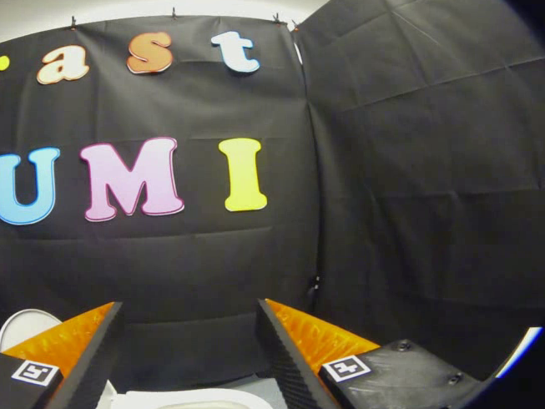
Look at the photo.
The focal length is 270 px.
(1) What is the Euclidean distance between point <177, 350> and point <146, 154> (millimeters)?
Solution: 869 millimetres
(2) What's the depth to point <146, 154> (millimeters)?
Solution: 880 millimetres
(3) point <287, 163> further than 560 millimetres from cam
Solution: yep
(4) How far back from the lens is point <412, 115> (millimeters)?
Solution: 792 millimetres
